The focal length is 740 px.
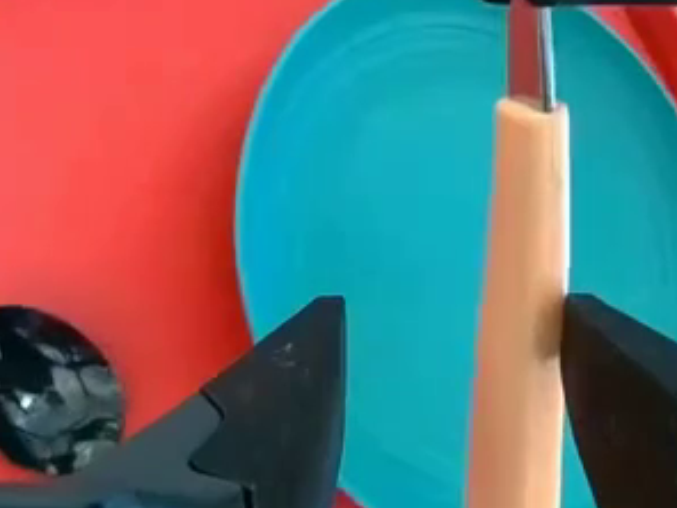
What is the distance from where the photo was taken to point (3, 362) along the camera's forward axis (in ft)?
0.726

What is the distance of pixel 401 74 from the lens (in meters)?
0.311

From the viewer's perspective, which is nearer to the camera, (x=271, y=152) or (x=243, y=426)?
(x=243, y=426)

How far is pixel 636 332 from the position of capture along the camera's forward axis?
90mm

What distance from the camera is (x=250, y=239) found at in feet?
0.853

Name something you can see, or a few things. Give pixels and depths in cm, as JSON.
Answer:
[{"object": "orange-handled fork", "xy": [520, 319], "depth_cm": 10.5}, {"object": "handle", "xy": [524, 252], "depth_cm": 10.3}]

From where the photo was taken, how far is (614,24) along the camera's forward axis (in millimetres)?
398

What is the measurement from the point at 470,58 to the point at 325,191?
10.0 centimetres

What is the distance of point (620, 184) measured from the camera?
35.3 cm

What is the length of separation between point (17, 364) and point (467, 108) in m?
0.209

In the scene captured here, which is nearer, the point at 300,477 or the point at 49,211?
the point at 300,477

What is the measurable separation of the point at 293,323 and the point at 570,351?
0.124ft

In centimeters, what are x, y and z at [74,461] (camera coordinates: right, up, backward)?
(-7.9, -6.2, -23.2)

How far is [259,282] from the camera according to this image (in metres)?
0.260

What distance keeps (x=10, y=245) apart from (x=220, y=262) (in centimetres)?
7.1

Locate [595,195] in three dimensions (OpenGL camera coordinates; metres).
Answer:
(0.125, 0.028, -0.352)

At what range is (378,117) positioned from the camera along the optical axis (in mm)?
305

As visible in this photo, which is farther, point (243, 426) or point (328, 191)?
point (328, 191)
